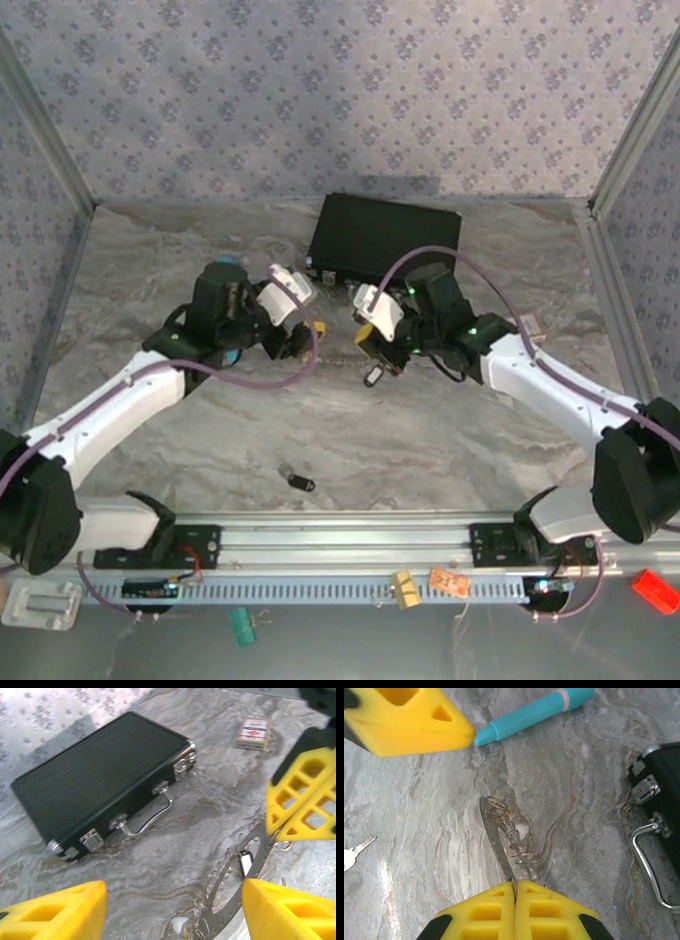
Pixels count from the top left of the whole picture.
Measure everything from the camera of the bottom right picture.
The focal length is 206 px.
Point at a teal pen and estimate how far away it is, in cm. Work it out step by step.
Position in the image: (532, 714)
Opposite edges: (529, 704), (537, 723)
Span in pixels = sqrt((537 - 529)**2 + (723 - 704)**2) = 21 px
Physical span ~ 3.2 cm
Depth = focal length * physical span / span in pixels = 206 * 3.2 / 21 = 31.4 cm
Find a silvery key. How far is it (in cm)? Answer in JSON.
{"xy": [354, 854], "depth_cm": 25.3}
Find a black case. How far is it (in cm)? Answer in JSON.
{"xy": [659, 787], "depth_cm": 25.4}
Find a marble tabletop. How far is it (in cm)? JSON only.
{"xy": [422, 819], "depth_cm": 27.9}
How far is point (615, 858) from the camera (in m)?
0.266
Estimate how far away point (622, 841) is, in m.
0.277
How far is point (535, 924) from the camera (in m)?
0.061
